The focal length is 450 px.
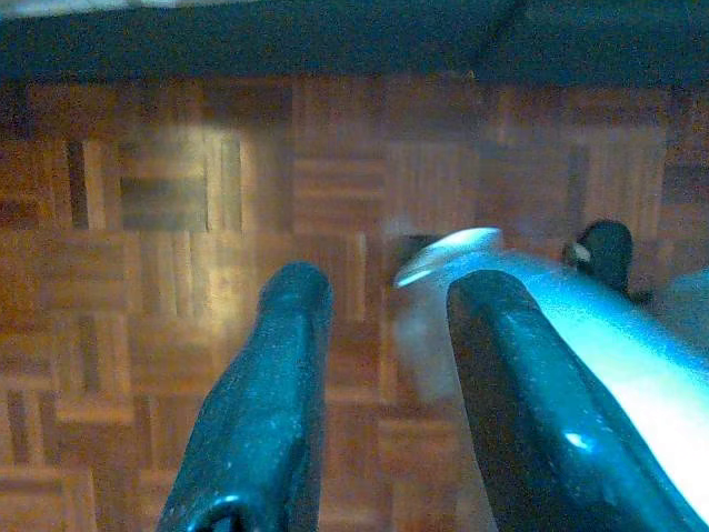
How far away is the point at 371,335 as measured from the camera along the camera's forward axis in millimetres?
640

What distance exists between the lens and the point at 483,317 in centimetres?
8.0

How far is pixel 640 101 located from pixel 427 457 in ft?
1.94

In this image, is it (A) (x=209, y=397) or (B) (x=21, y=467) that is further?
(B) (x=21, y=467)

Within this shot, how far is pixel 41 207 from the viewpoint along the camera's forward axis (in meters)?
0.65

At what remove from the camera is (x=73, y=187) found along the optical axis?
25.11 inches

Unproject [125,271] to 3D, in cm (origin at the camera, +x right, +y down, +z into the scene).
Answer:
(-33.6, 0.8, 65.3)

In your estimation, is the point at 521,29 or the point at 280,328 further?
the point at 521,29

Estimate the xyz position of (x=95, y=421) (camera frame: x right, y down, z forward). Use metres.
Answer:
(-0.403, 0.242, 0.689)

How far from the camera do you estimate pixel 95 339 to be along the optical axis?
671mm

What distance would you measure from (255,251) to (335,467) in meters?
0.35

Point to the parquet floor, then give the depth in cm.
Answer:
(167, 221), 64.0 cm

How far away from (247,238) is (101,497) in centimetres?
48.7

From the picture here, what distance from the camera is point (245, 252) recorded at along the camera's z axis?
25.07 inches

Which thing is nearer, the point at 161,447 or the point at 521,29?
the point at 521,29

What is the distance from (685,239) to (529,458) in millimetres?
704

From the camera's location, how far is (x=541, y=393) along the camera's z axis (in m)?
0.06

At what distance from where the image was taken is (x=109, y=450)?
695 millimetres
